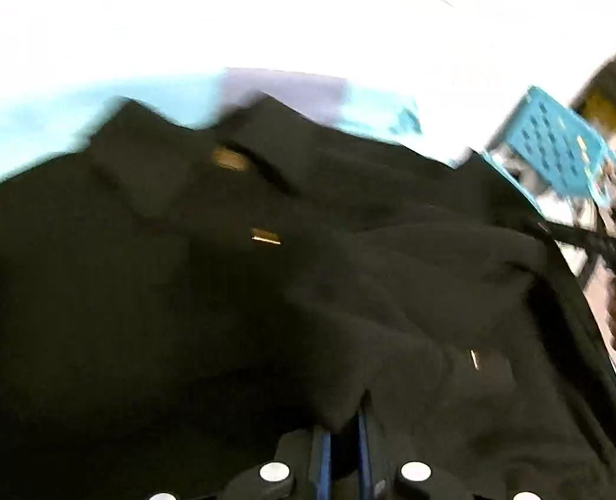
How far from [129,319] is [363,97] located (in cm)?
36.2

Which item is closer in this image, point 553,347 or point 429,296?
point 429,296

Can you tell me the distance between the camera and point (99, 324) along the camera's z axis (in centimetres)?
14.2

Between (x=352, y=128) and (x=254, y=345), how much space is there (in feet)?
1.089

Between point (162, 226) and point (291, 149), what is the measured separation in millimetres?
102

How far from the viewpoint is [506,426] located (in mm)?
170

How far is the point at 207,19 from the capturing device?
24.2 cm

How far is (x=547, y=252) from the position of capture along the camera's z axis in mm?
224

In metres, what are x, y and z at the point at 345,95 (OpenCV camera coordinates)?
(0.038, -0.178, 0.383)

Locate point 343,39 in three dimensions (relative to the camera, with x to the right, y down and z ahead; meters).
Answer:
(0.031, -0.220, 0.327)

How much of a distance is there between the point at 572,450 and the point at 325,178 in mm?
262

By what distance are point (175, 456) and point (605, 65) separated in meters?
1.170

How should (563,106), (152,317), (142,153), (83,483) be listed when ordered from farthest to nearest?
(563,106) > (142,153) > (152,317) > (83,483)

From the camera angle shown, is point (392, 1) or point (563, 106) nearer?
point (392, 1)

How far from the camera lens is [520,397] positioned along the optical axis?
0.184 meters

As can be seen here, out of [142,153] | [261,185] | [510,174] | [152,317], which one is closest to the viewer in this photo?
[152,317]

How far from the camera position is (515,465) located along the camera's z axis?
6.17 inches

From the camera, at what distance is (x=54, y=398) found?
0.113m

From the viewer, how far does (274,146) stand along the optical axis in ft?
0.762

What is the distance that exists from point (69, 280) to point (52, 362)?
4.3cm

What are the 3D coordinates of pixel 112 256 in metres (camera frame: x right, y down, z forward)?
(-0.100, 0.000, 0.166)

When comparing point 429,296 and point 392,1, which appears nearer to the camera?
point 429,296

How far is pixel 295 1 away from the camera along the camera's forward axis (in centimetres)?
26.7
